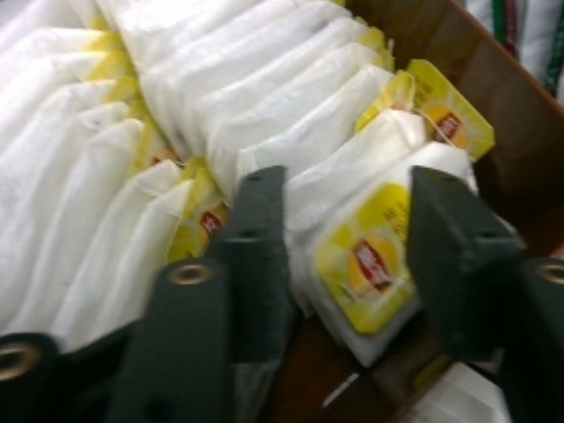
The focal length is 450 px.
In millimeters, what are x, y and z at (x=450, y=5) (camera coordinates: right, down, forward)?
(40, -49, 103)

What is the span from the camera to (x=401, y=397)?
0.082 m

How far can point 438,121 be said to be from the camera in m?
0.118

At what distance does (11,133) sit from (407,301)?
96 millimetres

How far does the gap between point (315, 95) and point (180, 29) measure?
36 millimetres

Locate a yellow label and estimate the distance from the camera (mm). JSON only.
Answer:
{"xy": [364, 272], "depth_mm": 103}

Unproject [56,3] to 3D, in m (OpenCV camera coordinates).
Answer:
(-0.053, -0.049, 0.109)

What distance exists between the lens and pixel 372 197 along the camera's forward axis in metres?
0.105

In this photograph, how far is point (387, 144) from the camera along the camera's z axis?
109mm

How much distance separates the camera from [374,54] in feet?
0.389

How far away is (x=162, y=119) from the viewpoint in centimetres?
10.9

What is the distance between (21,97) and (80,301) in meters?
0.047

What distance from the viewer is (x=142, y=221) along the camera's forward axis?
0.099 m

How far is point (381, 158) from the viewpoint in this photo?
0.109 m

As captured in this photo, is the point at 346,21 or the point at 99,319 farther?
the point at 346,21

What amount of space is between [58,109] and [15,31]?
2.1 cm
